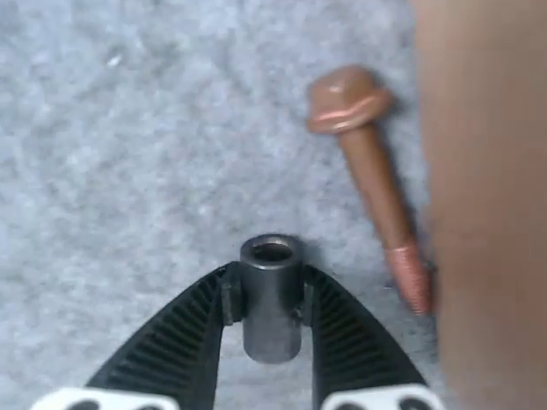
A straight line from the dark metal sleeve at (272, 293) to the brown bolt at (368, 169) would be 4.2 cm long.
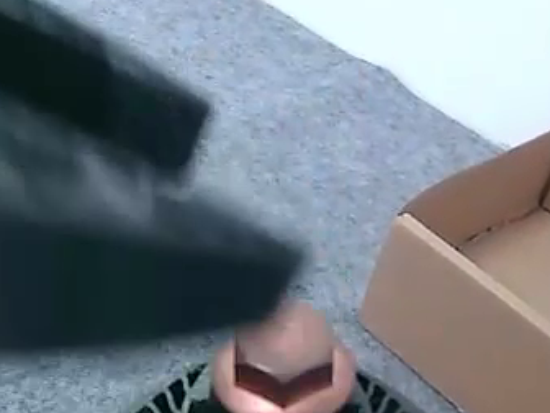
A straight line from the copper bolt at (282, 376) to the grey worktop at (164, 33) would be 45.8 cm long.
